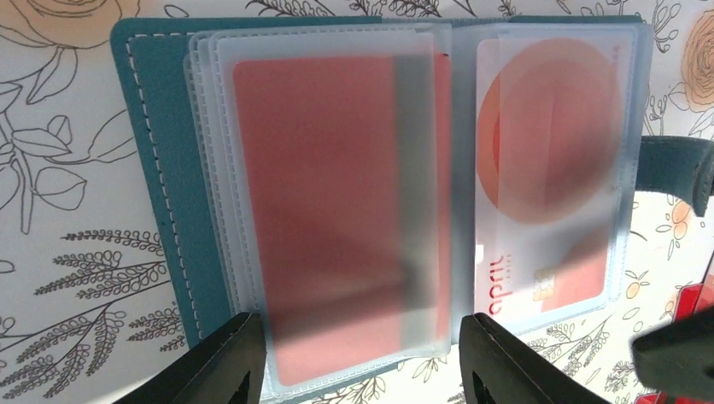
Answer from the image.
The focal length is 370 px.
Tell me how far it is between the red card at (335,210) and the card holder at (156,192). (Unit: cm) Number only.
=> 4.2
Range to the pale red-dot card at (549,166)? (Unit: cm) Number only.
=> 11.0
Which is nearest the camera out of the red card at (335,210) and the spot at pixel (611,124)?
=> red card at (335,210)
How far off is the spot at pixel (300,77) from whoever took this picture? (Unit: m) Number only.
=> 0.081
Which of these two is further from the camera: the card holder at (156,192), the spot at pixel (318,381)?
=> spot at pixel (318,381)
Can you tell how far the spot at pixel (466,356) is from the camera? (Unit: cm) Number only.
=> 9.3
